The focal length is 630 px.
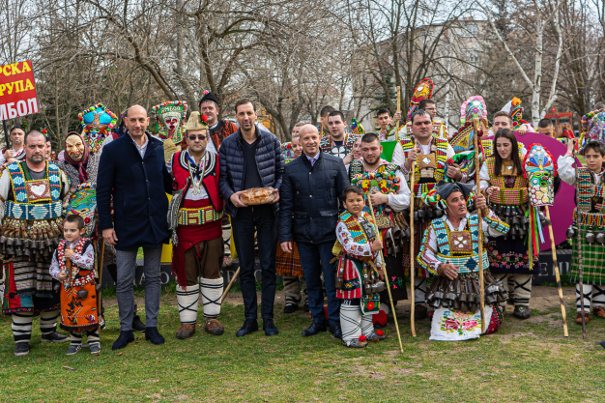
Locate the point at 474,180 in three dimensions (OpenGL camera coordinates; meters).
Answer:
(1.71, 0.22, -6.42)

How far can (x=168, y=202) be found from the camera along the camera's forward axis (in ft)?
20.0

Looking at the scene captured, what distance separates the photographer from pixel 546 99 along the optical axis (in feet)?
110

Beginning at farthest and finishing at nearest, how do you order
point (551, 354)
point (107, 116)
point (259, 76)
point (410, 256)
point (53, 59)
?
point (259, 76), point (53, 59), point (107, 116), point (410, 256), point (551, 354)

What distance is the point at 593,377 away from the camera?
4586 millimetres

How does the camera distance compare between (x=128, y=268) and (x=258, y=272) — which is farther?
(x=258, y=272)

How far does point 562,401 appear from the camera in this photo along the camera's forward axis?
4.14m

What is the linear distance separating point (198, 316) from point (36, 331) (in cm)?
167

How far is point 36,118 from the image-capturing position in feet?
61.1

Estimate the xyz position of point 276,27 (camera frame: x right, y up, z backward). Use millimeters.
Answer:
(-609, 4119, -14870)

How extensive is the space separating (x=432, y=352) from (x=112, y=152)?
3.26 m

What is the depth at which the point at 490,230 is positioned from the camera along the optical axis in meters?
6.11

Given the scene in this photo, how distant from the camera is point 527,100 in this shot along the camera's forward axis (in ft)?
107

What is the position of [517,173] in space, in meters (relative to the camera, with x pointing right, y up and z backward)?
(2.07, 0.27, -6.20)

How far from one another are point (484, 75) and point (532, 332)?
30491mm

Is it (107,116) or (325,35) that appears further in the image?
(325,35)

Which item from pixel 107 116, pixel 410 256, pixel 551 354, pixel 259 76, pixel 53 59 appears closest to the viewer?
pixel 551 354

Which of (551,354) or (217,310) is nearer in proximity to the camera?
(551,354)

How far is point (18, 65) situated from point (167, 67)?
814 centimetres

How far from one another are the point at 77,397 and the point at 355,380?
199cm

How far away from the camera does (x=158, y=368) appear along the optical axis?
511 centimetres

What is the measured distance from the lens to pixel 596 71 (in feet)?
88.1

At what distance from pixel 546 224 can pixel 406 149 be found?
1879 millimetres
